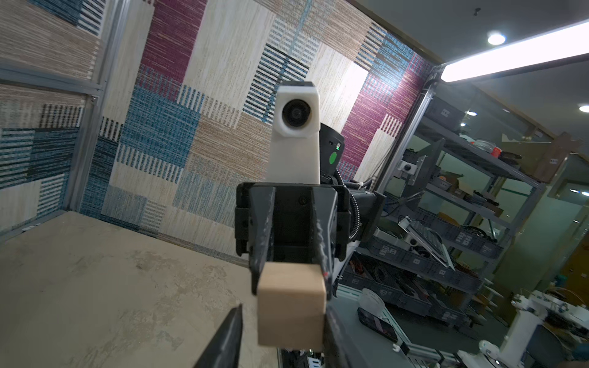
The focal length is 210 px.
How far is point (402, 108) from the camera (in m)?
0.765
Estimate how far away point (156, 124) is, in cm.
68.5
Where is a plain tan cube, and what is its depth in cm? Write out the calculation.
Location: (291, 284)
Edge pixels: (257, 303), (325, 308)
Span in pixels = √((325 - 257)² + (308 - 303)²) = 68 px
Actual span ≈ 2.8 cm
Distance from the camera = focal length · actual span / span in pixels = 210 · 2.8 / 68 = 8.6 cm
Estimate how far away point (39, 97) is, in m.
0.496
